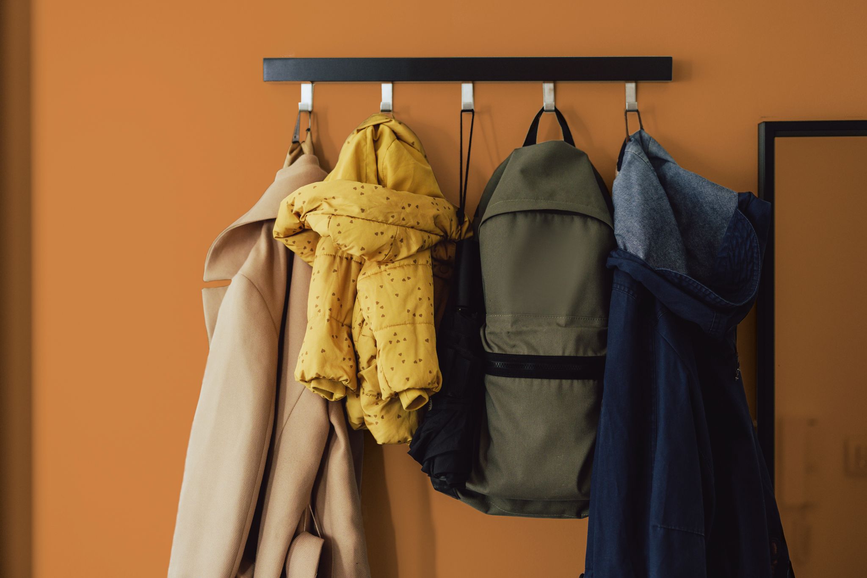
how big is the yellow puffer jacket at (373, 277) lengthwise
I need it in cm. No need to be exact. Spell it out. Thirty-six centimetres
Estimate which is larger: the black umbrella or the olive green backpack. The olive green backpack
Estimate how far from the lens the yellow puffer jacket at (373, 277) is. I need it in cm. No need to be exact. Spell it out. Seventy centimetres
